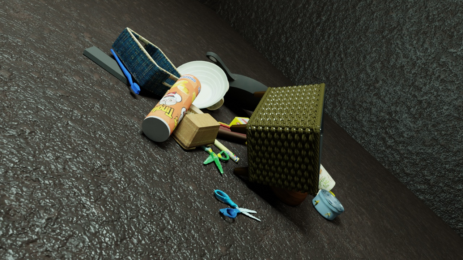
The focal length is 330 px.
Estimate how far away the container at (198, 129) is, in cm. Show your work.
Edge pixels: (171, 134), (217, 134)
Real span ≈ 11.0 cm
Span in pixels = 217 − 171 = 46 px
Depth = focal length × real span ÷ span in pixels = 330 × 11.0 ÷ 46 = 78.9 cm
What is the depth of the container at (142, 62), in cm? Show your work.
Edge pixels: (118, 35), (170, 87)
Real span ≈ 20.0 cm
Span in pixels = √((170 − 118)² + (87 − 35)²) = 74 px
Depth = focal length × real span ÷ span in pixels = 330 × 20.0 ÷ 74 = 89.2 cm
